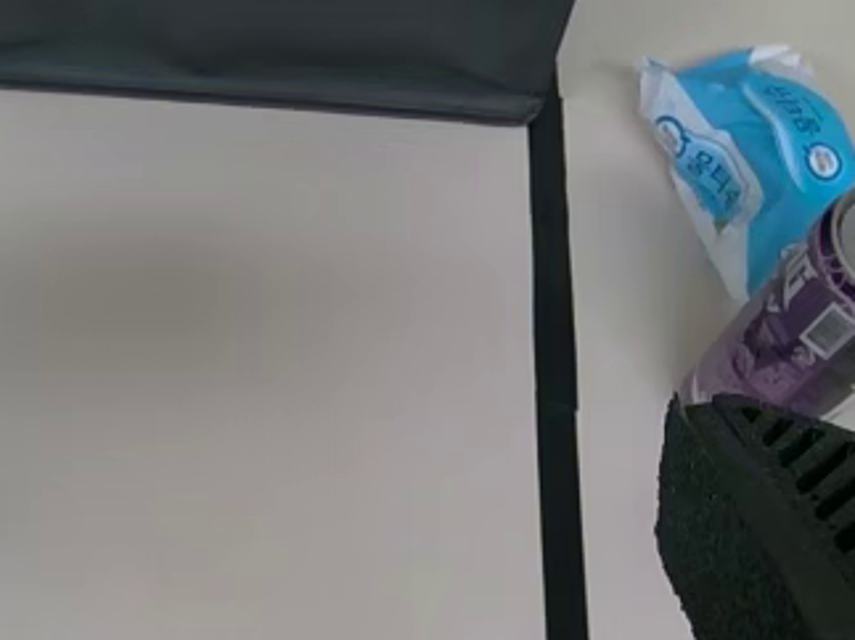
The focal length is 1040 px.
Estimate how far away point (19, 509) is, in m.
0.435
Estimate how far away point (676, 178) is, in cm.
51.9
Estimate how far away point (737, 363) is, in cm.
42.2
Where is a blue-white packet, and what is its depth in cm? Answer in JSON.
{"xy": [758, 149], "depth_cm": 46.9}
